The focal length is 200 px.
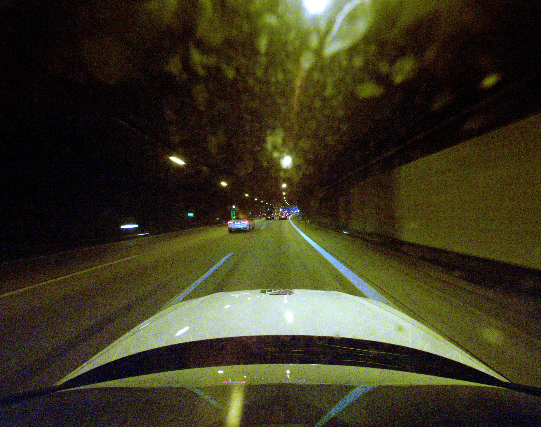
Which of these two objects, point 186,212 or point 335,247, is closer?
point 335,247

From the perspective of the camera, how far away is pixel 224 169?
18.7 metres

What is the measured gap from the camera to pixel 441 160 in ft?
21.8

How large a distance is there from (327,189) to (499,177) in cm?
1730

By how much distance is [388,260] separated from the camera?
21.0 feet

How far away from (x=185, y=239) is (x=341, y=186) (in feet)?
41.6

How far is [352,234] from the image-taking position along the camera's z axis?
42.8ft

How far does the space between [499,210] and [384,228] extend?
5504 mm

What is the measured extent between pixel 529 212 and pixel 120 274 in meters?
9.61

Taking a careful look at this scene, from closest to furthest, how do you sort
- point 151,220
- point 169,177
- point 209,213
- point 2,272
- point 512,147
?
point 512,147 → point 2,272 → point 151,220 → point 169,177 → point 209,213

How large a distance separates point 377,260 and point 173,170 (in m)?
17.6

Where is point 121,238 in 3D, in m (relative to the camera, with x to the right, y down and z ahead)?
(-9.28, 1.59, 12.28)

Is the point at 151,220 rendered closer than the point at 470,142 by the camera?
No

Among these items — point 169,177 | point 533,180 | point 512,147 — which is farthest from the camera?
point 169,177

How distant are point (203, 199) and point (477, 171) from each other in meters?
27.9

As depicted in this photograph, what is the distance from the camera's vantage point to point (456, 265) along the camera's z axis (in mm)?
5265

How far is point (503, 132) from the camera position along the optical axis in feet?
15.7

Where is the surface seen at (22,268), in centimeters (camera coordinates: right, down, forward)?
(-735, 160, 590)

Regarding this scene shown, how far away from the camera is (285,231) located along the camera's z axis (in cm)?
1733

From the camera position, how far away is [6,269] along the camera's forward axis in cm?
571

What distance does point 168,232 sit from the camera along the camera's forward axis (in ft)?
55.0

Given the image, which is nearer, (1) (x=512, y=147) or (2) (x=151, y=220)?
(1) (x=512, y=147)

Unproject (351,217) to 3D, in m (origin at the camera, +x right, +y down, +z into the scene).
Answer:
(5.76, 0.40, 15.12)
